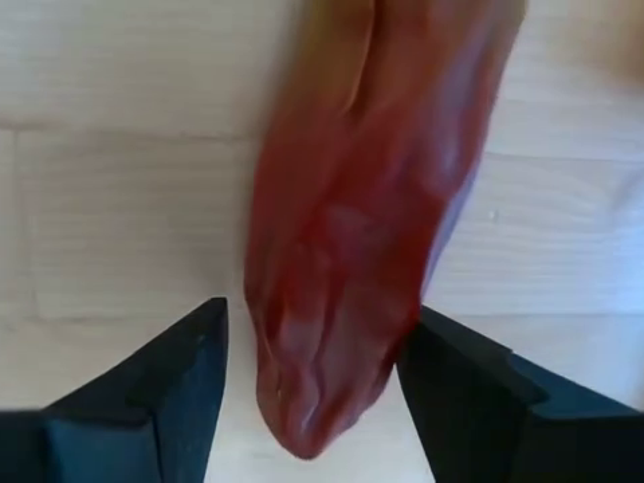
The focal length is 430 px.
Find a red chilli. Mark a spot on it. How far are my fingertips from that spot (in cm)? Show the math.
Where the fingertips would meet: pixel (315, 311), depth ≈ 10.9 cm
Red chilli: pixel (362, 201), depth ≈ 8.7 cm
Forward = object depth - fingertip depth = 8.7 - 10.9 = -2.2 cm
Right of the fingertips ≈ 0.8 cm
Down from the fingertips ≈ -2.6 cm
Total distance = sqrt(forward^2 + right^2 + down^2) = sqrt((-2.2)^2 + 0.8^2 + (-2.6)^2) = 3.5 cm
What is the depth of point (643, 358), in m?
0.143
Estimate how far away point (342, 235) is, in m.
0.089
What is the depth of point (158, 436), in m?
0.056
